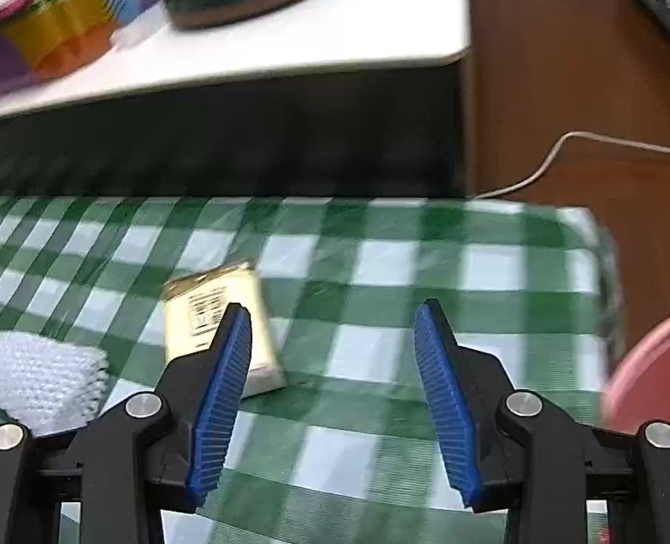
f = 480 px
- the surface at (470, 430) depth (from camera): 0.078 metres.
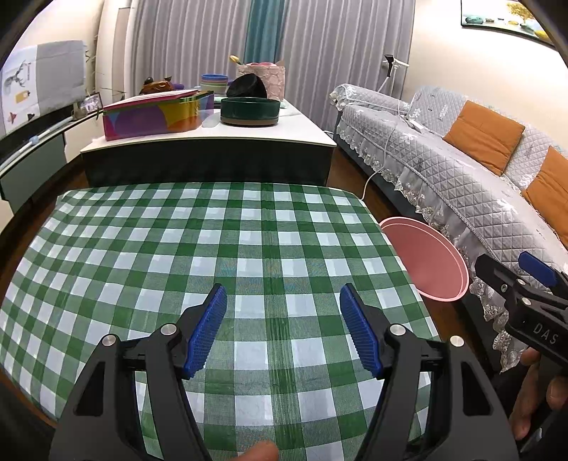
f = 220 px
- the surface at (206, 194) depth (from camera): 0.384 metres.
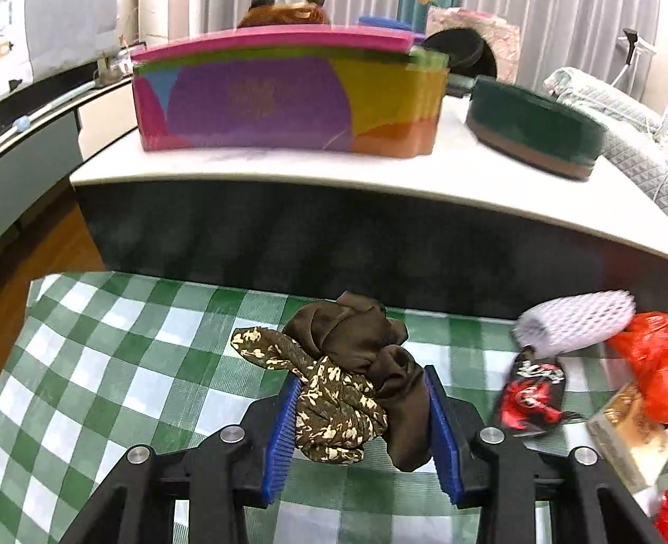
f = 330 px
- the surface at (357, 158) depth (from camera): 0.206 metres.
